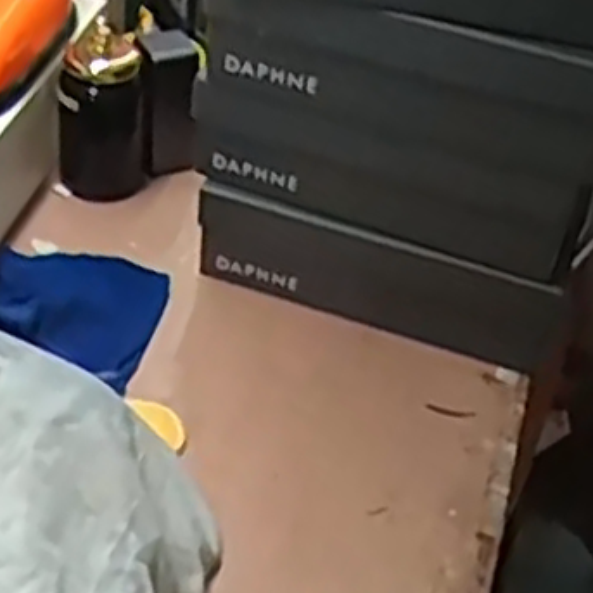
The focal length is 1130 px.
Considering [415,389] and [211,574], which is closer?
[211,574]

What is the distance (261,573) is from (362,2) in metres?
0.385

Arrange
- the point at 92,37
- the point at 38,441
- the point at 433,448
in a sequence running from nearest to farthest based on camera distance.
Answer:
the point at 38,441, the point at 433,448, the point at 92,37

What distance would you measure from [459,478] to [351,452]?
0.263 ft

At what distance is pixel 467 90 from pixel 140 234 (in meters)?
0.338

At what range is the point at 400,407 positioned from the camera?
0.879 metres

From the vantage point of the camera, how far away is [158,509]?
0.712m

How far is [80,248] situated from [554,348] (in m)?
0.572

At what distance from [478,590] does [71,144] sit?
1.681ft

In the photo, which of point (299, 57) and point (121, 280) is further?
point (121, 280)

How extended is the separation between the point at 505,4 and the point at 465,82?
5.7 centimetres

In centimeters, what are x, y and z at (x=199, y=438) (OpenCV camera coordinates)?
(-7.0, 10.2, 82.0)

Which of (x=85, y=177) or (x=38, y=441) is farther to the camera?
(x=85, y=177)

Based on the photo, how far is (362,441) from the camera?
0.843 metres

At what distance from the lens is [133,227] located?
98.7 cm

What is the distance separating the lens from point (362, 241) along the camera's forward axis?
2.937 feet

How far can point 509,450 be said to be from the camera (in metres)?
0.862

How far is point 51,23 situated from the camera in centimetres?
99.0

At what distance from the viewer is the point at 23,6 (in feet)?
3.132

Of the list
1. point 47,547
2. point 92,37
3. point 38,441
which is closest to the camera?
point 47,547

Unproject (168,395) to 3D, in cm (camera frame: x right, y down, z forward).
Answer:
(-9.6, 7.4, 85.1)

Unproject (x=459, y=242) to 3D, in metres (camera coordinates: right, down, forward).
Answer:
(0.122, -0.041, 0.860)

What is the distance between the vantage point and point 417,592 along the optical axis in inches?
29.56
